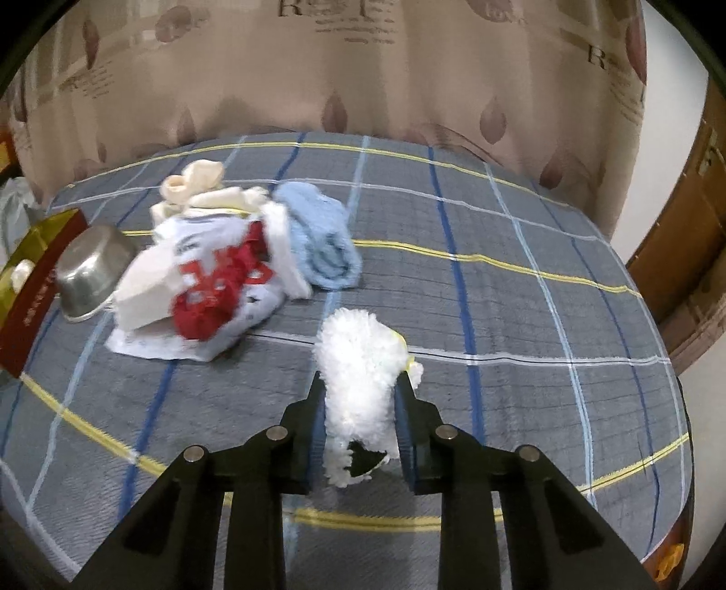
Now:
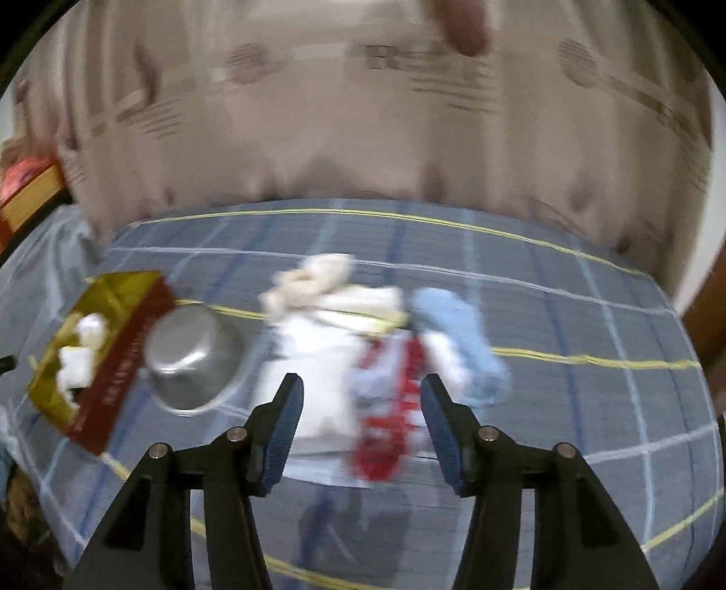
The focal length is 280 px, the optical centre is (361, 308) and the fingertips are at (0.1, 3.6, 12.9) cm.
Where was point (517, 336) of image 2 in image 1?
[396, 233]
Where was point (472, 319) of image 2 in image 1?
[336, 209]
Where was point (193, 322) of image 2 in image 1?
[93, 237]
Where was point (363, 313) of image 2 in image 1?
[224, 207]
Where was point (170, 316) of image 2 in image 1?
[78, 237]
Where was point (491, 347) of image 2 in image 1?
[362, 240]
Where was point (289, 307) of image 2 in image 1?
[170, 213]
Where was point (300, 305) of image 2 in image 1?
[177, 209]
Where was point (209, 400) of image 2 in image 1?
[100, 303]
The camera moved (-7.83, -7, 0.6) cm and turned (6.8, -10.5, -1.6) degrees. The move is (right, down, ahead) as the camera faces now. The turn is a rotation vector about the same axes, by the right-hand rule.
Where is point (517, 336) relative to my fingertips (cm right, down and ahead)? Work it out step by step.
In image 1: (396, 233)
Lens distortion: too large to triangulate
Depth by eye: about 25.5 cm
Right of the camera: about 16.0 cm
Down from the camera: about 2.9 cm
Offset = (right, down, depth) - fingertips = (16.0, 2.9, 25.5) - (0.1, 3.6, 12.9) = (15.9, -0.7, 12.6) cm
Would closing now pinch that exact spot? no
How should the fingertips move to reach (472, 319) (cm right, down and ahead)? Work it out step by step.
In image 1: (336, 209)
Lens distortion: too large to triangulate
Depth by eye: about 25.4 cm
Right of the camera: about 10.6 cm
Down from the camera: about 1.1 cm
Offset = (right, down, depth) - fingertips = (10.6, 1.1, 25.4) - (0.1, 3.6, 12.9) = (10.5, -2.5, 12.5) cm
Would closing now pinch that exact spot? no
